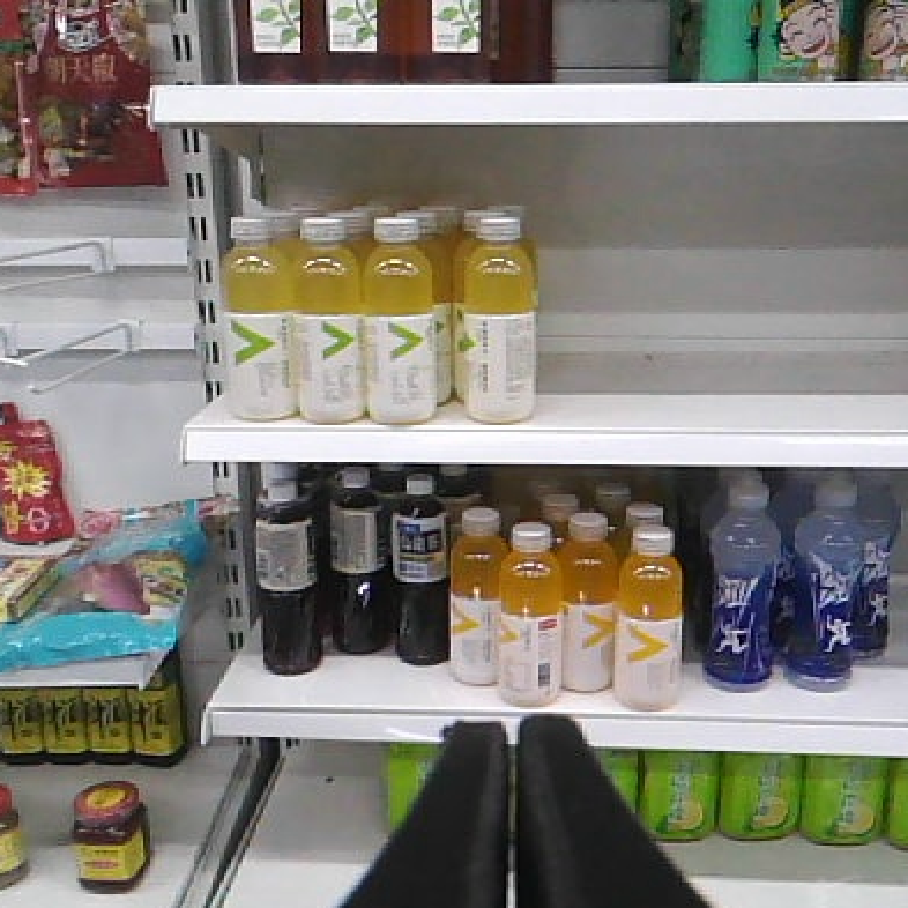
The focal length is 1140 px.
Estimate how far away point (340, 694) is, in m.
1.206
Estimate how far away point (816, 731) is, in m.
1.149
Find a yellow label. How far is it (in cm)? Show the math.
Location: (98, 860)
Edges: (80, 867), (145, 852)
Size in the image = √((145 - 80)² + (867 - 852)²) = 67 px
Actual size ≈ 7.1 cm
Distance = focal length × actual size / size in the image = 1140 × 7.1 / 67 = 120.8 cm
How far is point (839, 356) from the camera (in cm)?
130.8
